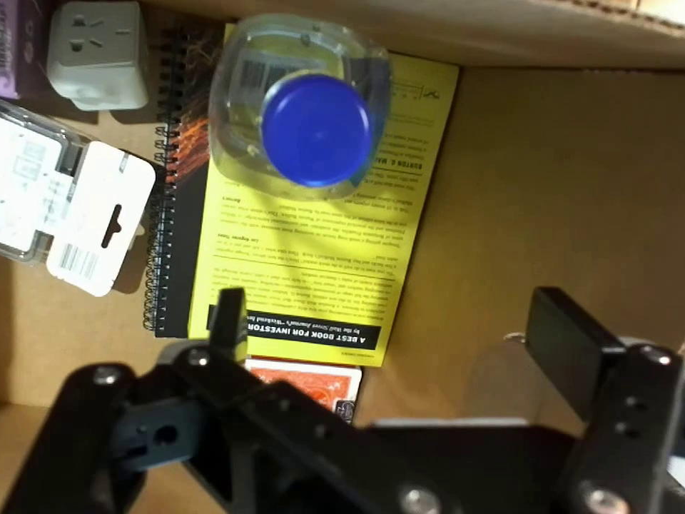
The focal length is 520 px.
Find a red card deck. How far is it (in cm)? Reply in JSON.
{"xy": [311, 378], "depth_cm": 40.8}
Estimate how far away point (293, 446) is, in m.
0.082
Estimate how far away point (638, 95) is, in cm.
16.6
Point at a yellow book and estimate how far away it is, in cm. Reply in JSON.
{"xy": [304, 270], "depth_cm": 34.9}
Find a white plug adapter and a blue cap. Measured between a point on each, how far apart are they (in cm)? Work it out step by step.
White plug adapter: at (97, 53), depth: about 28.2 cm
Blue cap: at (317, 131), depth: about 13.8 cm
Offset across the image: about 13.6 cm
Depth offset = 28.2 - 13.8 = 14.4 cm
Straight-line distance = sqrt(offset across the image^2 + depth offset^2) = sqrt(13.6^2 + 14.4^2) = 19.8 cm
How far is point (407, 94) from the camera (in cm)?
31.2
